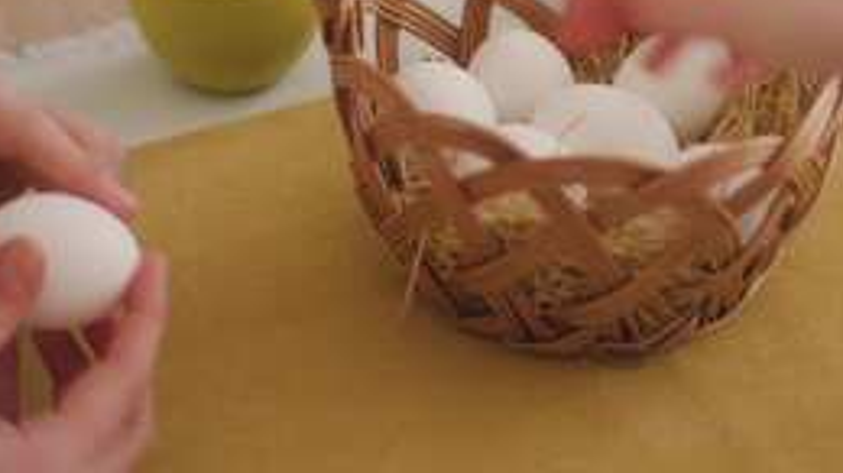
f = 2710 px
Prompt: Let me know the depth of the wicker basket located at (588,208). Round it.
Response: approximately 0.95 metres

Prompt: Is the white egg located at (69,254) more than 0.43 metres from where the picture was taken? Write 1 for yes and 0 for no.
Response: 1

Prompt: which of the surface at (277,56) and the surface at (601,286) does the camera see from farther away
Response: the surface at (277,56)

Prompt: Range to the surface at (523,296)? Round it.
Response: approximately 1.00 metres

